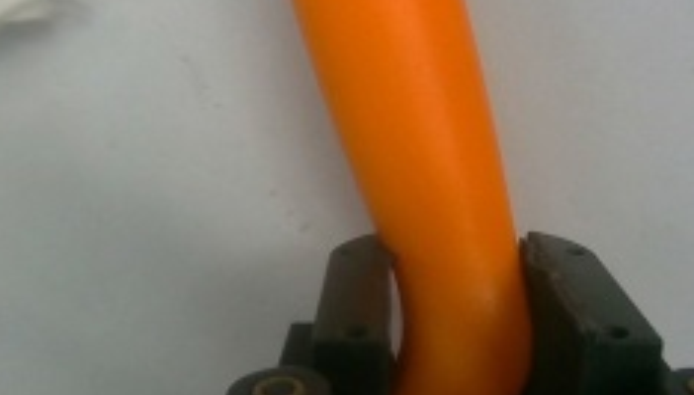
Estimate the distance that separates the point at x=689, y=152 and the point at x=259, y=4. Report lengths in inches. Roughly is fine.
4 inches.
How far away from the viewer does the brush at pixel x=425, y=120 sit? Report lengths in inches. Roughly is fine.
3 inches.
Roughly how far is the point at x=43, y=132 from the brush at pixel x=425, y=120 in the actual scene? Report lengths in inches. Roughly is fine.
3 inches.
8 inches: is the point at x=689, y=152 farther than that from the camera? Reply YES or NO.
NO.
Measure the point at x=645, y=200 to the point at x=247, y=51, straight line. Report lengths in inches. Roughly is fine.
3 inches.
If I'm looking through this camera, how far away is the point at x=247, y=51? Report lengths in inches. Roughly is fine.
5 inches.
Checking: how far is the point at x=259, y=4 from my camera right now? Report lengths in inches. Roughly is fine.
5 inches.
